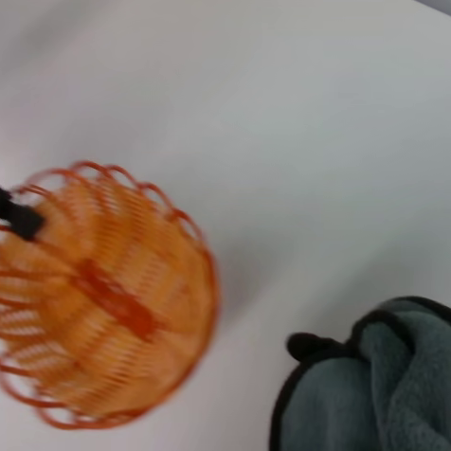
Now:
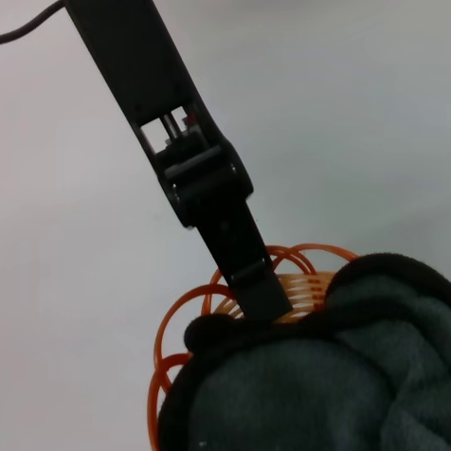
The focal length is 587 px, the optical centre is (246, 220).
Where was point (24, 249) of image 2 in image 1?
out of view
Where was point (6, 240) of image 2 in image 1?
out of view
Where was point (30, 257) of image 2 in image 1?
out of view
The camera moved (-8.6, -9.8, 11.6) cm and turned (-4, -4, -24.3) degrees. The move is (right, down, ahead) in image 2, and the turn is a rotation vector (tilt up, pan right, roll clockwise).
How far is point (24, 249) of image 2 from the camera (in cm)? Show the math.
Same point in image 1: out of view, so can't triangulate
Estimated depth ≈ 38.1 cm
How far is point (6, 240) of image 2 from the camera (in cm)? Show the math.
Same point in image 1: out of view, so can't triangulate
Estimated depth ≈ 38.6 cm
